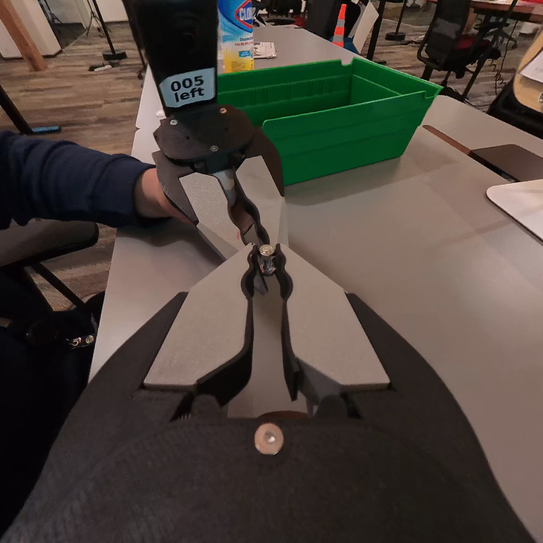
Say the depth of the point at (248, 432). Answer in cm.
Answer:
~5.1 centimetres
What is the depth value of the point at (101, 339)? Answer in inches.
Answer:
~8.9 inches
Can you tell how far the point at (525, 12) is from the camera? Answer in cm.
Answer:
~167.5 centimetres
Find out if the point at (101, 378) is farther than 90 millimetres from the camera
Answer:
Nope
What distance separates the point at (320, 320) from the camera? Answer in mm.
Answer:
~83 millimetres
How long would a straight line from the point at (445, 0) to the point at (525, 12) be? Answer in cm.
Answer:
~64.1 centimetres
